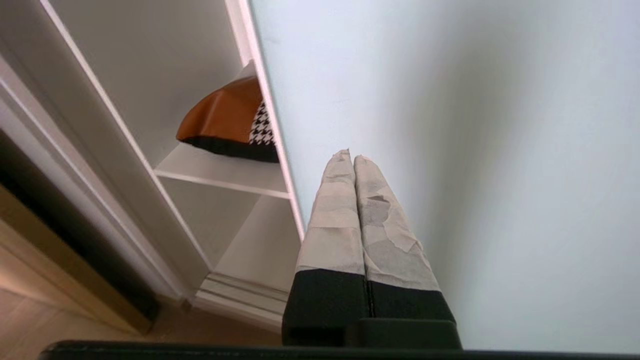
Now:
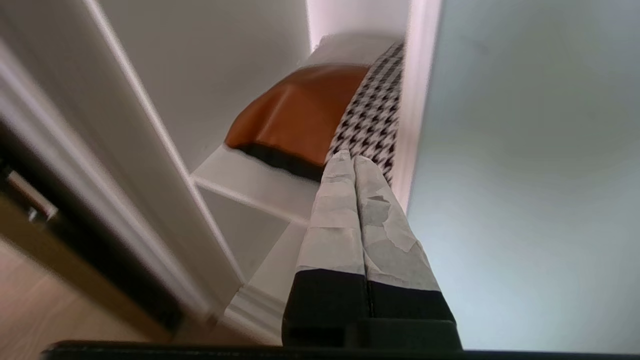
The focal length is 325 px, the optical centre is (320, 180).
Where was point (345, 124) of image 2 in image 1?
[260, 112]
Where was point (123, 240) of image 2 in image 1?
[103, 232]
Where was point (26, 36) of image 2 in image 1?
[29, 70]
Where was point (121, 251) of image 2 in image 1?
[101, 245]
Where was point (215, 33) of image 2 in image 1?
[162, 61]
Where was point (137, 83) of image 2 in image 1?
[107, 99]
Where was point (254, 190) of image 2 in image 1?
[204, 172]
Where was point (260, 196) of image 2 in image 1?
[208, 176]
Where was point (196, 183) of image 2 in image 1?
[158, 175]
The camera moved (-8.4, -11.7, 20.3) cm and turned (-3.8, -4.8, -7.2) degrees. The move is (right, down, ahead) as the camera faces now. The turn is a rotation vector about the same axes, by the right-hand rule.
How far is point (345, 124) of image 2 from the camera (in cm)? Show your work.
In image 1: (260, 112)
Lens distortion: small
Without the rotation = (260, 112) rotated by (3.8, 4.8, 7.2) degrees = (297, 85)
Parallax in x = 297 - 345 = -48 px
Pixels from centre = 297 - 320 = -23 px
Depth = (focal length * move right - pixels from centre * move ahead) / parallax = (325 * (-8.4) - (-23) * 20.3) / (-48) = (-2730 - (-466.9)) / (-48) = -2263.1 / (-48) = 47.1 cm
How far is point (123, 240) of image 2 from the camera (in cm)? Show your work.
In image 1: (103, 232)
Lens distortion: small
Without the rotation = (103, 232) rotated by (3.8, 4.8, 7.2) degrees = (138, 184)
Parallax in y = 184 - 240 = -56 px
Pixels from centre = 184 - 180 = 4 px
Depth = (focal length * move down - pixels from centre * move ahead) / parallax = (325 * (-11.7) - 4 * 20.3) / (-56) = (-3802.5 - 81.2) / (-56) = -3883.7 / (-56) = 69.4 cm
